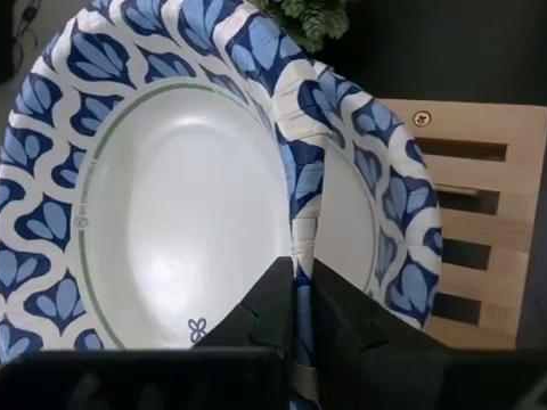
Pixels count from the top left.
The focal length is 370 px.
(1) Tell me the distance between the surface at column 417, row 128 and the surface at column 282, row 60.
[A] 3 inches
[B] 2 inches
[C] 7 inches
[D] 5 inches
Solution: D
(2) At what distance from the camera does the surface at column 417, row 128 appear?
[A] 4 inches
[B] 3 inches
[C] 8 inches
Solution: C
(3) Need to know the nearer one: the surface at column 180, row 19 or the surface at column 38, row 304.
[A] the surface at column 38, row 304
[B] the surface at column 180, row 19
Solution: B
